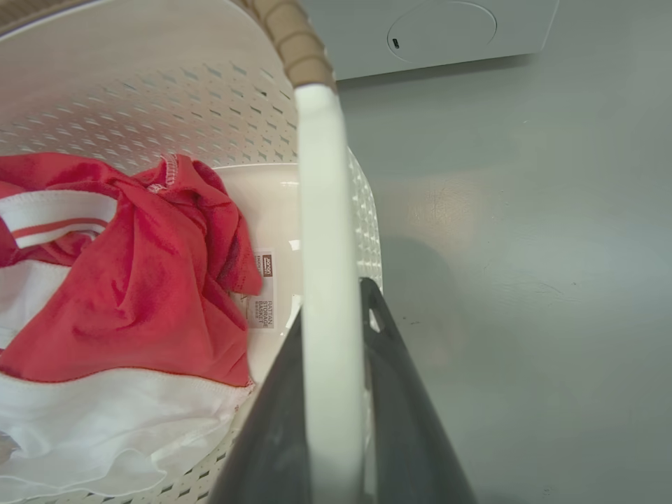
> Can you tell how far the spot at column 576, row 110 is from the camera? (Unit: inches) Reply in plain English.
The spot at column 576, row 110 sits 10.7 inches from the camera.
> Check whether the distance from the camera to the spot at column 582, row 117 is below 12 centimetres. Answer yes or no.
no
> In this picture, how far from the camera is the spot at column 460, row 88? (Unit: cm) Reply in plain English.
Measured from the camera, the spot at column 460, row 88 is 30.1 centimetres away.
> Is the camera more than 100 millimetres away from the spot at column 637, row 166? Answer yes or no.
yes
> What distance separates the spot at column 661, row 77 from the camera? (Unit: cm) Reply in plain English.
The spot at column 661, row 77 is at a depth of 26.8 centimetres.
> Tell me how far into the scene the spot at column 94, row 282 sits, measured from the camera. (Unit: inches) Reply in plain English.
Along the camera's viewing axis, the spot at column 94, row 282 is 6.5 inches out.
